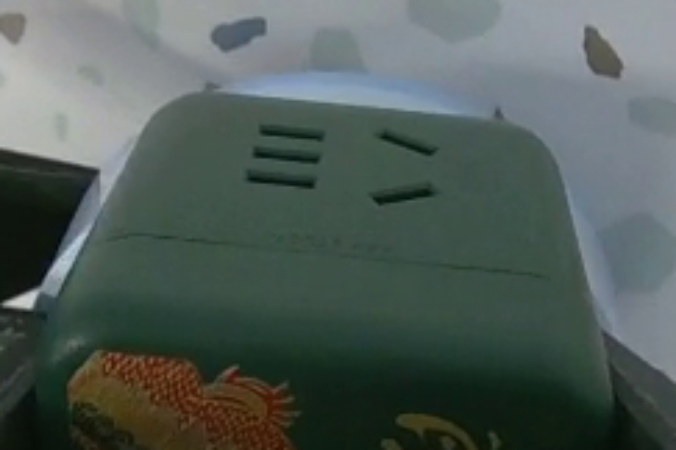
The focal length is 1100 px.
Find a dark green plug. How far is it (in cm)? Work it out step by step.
Position in the image: (326, 406)
Edges: (41, 386), (606, 443)
Apparent size = √((606 − 41)² + (443 − 386)²) = 568 px
Physical size ≈ 5.4 cm
Distance from the camera = focal length × physical size / apparent size = 1100 × 5.4 / 568 = 10.5 cm
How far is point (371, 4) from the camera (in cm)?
21.9
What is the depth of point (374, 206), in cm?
11.9
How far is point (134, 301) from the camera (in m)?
0.103
